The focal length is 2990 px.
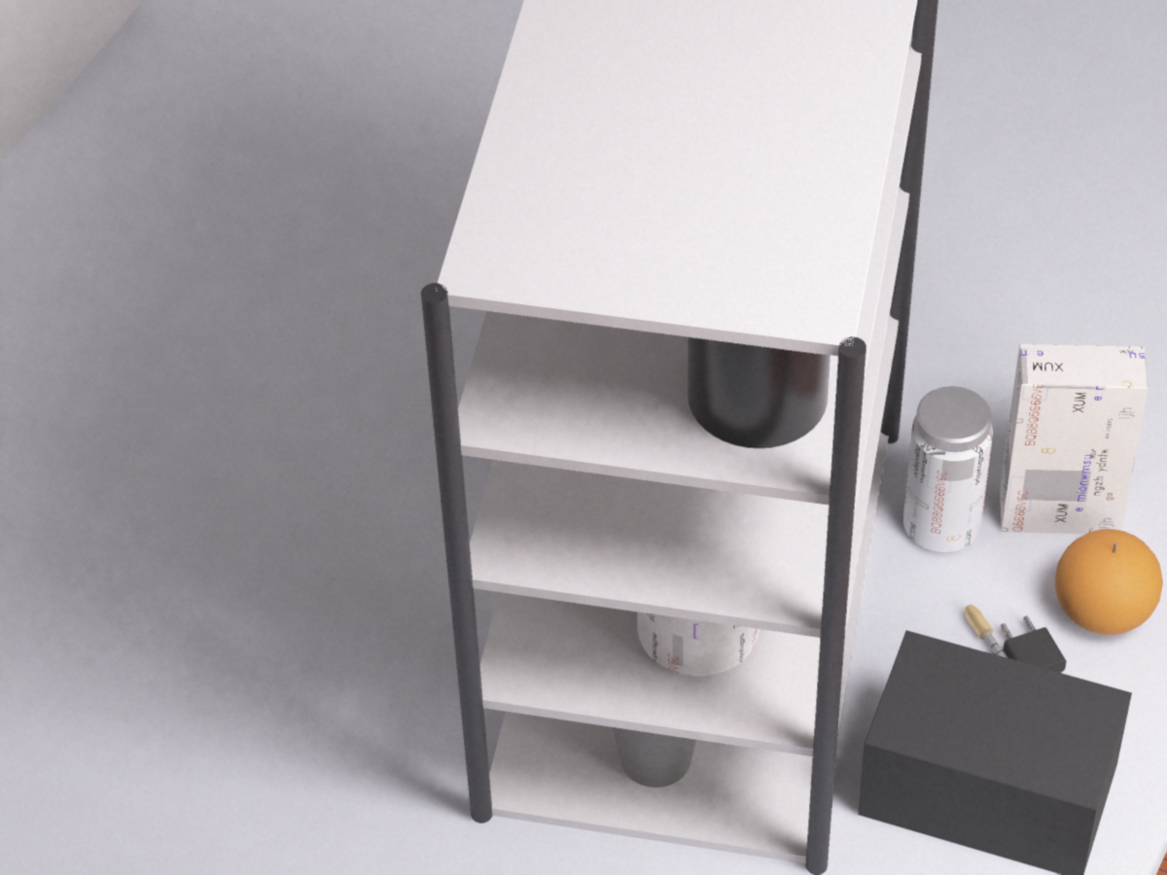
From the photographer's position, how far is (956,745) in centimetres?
208.7

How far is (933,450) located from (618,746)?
0.325 m

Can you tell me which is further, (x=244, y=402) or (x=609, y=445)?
(x=244, y=402)

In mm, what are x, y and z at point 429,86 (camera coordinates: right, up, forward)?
(-137, 313, 2661)

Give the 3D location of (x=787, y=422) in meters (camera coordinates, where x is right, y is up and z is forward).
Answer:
(0.124, 0.009, 1.823)

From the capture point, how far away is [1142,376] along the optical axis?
219.2cm

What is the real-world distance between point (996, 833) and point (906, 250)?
43.3 cm

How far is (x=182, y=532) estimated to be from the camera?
234.4 cm

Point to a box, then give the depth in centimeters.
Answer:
[993,753], 208.2 centimeters

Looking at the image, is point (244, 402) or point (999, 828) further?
point (244, 402)

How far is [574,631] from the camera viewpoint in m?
2.092

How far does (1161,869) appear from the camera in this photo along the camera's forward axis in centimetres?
288.2

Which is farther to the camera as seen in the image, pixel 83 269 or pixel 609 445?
pixel 83 269

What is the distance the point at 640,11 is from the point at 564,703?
1.585 ft

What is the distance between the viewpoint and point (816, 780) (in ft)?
6.693

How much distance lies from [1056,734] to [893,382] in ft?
1.167

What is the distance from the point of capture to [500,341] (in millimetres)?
1899

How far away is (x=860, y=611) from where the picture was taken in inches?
89.75
